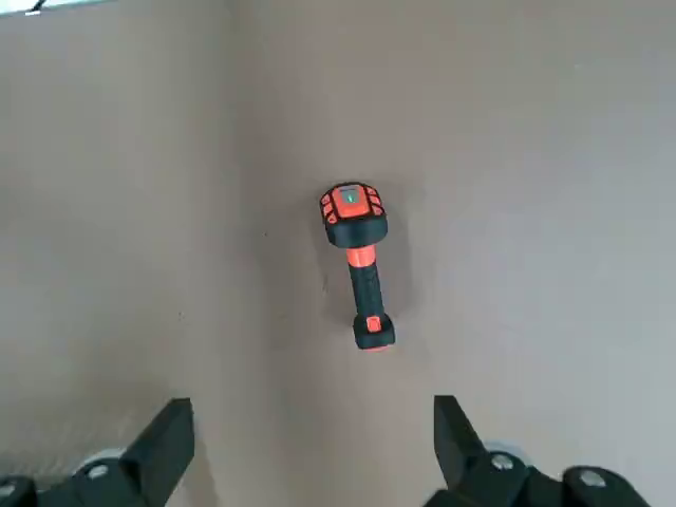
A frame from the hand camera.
1. Would you say the scanner at pixel (358,259) or point (230,398) is farther from the camera?
As for the scanner at pixel (358,259) and point (230,398), the farther away is point (230,398).
2. Report the depth value at point (52,214). Measure in cm.
Along the camera's viewing axis, point (52,214) is 50.9 cm out.
3. How far apart, point to point, are point (633,335) and point (52,214)? Measure in cm.
The distance of point (633,335) from point (52,214) is about 78.1 cm.
